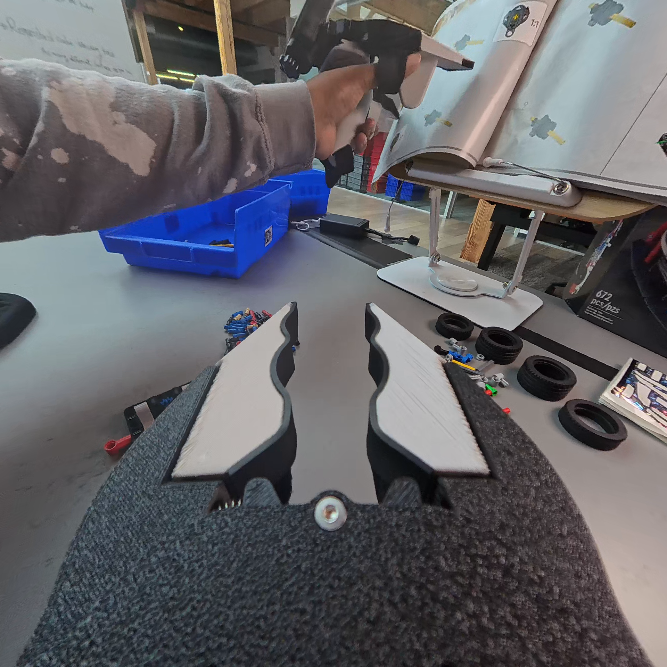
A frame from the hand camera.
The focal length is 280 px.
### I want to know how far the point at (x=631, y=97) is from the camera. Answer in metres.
about 0.24 metres

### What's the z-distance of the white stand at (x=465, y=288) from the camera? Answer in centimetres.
about 43 centimetres

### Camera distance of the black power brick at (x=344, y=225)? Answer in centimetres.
about 63 centimetres

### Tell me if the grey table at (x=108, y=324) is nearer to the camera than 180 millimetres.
nope

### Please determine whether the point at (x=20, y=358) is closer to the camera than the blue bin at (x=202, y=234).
yep

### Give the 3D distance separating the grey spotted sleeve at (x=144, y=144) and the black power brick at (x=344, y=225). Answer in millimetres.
about 441 millimetres

